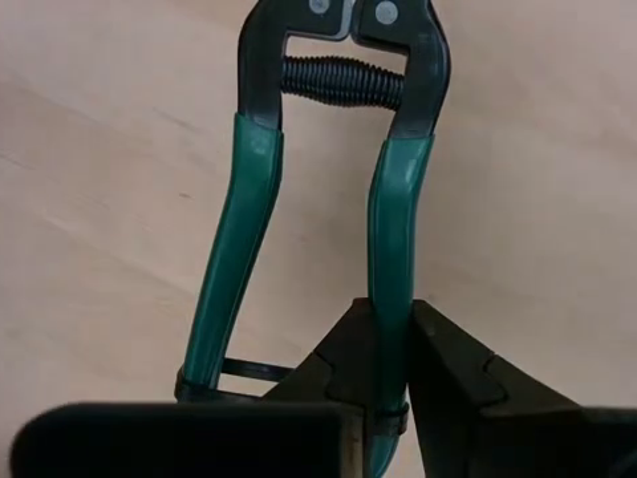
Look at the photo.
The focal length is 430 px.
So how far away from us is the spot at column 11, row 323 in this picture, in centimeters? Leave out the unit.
20.0
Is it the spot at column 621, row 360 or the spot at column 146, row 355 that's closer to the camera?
spot at column 621, row 360
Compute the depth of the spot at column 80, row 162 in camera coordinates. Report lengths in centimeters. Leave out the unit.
17.6
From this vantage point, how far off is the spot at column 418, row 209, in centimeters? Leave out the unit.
13.6
